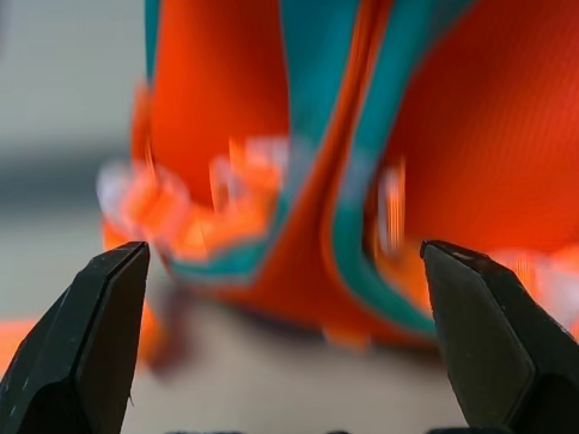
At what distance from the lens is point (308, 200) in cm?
16.8

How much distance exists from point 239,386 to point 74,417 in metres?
0.175

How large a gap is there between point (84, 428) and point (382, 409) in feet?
0.612

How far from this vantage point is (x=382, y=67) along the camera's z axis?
0.501 ft

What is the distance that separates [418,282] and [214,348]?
4.92 inches

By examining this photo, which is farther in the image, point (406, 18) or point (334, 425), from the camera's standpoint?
point (334, 425)

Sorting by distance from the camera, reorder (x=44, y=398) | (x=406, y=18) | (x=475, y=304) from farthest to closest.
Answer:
1. (x=406, y=18)
2. (x=475, y=304)
3. (x=44, y=398)

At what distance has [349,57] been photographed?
6.06 inches

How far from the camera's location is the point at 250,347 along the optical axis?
26.0cm

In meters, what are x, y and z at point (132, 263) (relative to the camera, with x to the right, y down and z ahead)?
(-0.036, 0.011, 0.104)

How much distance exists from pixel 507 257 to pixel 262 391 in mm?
133

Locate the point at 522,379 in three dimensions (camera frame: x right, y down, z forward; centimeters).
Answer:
(3.9, 2.8, 8.2)

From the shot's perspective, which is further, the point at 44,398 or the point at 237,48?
the point at 237,48

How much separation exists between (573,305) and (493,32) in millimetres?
108

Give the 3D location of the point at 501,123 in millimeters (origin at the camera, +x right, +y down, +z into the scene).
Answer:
(82, -36, 191)

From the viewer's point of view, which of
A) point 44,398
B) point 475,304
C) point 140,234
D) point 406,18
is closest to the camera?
point 44,398

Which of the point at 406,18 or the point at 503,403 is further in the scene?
the point at 406,18

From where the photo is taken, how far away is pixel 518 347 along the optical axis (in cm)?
8.4

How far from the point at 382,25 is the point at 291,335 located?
0.572 feet

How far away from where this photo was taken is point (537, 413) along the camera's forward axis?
0.269 feet

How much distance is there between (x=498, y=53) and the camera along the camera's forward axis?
182mm

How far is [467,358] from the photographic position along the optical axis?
0.104m

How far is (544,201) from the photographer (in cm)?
20.1
